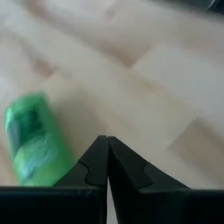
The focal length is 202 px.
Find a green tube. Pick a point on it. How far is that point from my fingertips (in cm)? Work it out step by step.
Where the fingertips would meet: pixel (106, 149), depth ≈ 11.0 cm
Green tube: pixel (32, 140), depth ≈ 13.3 cm
Forward = object depth − fingertip depth = 13.3 − 11.0 = 2.3 cm
Right of the fingertips ≈ -4.7 cm
Down from the fingertips ≈ -0.2 cm
Total distance = √(forward² + right² + down²) = √(2.3² + (-4.7)² + (-0.2)²) = 5.2 cm
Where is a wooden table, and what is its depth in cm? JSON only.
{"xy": [185, 99], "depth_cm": 15.0}
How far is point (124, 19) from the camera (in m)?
0.221
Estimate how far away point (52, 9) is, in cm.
27.3
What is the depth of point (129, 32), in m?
0.207
